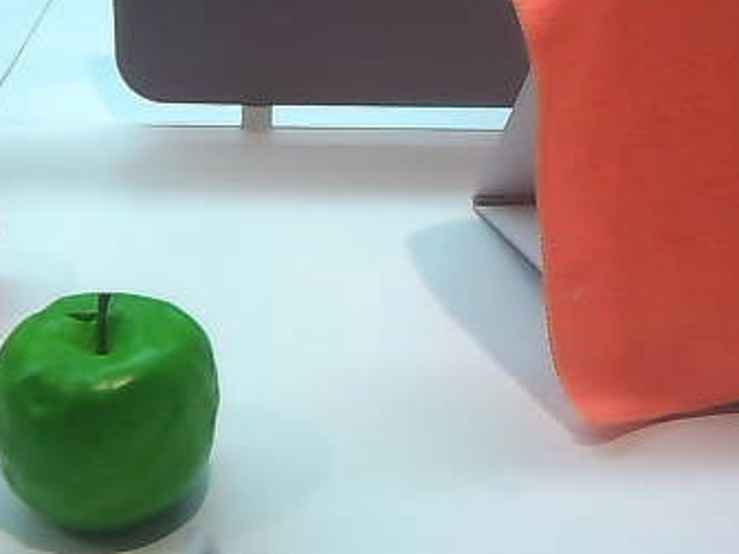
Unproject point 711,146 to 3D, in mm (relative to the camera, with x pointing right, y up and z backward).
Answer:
(143, 55, -422)

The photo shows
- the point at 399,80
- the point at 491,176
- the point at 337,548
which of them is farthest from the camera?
the point at 399,80

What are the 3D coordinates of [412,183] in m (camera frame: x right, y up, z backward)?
(0.029, 0.062, -0.663)

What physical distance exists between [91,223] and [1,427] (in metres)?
0.260

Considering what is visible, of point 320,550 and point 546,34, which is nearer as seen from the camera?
point 320,550

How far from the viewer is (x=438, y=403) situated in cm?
44.1

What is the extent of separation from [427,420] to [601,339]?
81 millimetres

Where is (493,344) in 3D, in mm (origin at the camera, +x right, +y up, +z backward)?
(60, -32, -489)

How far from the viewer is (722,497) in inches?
15.77

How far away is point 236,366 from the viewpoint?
17.95 inches

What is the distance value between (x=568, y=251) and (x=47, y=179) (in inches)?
14.18

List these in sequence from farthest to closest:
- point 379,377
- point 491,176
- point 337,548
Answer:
point 491,176
point 379,377
point 337,548

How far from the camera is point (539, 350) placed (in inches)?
19.19

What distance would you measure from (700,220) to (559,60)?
0.309 feet

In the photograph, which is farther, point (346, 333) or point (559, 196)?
point (346, 333)

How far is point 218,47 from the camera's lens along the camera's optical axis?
0.692 metres

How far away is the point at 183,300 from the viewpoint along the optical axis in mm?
504

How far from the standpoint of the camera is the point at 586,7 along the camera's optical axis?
0.398m

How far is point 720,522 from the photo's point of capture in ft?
1.270

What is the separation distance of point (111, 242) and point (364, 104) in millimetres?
250

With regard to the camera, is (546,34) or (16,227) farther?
(16,227)

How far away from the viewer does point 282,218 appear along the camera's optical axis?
59.9 centimetres

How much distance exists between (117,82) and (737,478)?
0.582 metres
